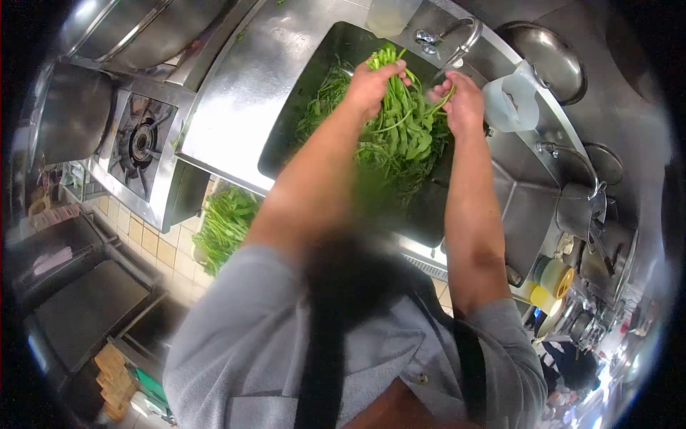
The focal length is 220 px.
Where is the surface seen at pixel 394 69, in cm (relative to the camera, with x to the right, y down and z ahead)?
(8.6, -24.0, 29.8)

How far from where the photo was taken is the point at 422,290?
29.5cm

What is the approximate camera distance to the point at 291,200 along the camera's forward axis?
29.7 cm

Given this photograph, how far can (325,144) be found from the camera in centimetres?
31.5

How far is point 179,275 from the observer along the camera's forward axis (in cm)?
127.5

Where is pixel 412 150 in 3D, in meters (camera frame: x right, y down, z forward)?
(0.157, -0.146, 0.465)

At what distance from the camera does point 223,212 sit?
627 mm

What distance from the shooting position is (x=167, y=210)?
50.3cm

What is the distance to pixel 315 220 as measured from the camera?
285 mm

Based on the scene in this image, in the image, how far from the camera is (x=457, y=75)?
0.305m

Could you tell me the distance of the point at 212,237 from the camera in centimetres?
62.7

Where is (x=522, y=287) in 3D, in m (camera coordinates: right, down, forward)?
(0.712, 0.288, 0.619)
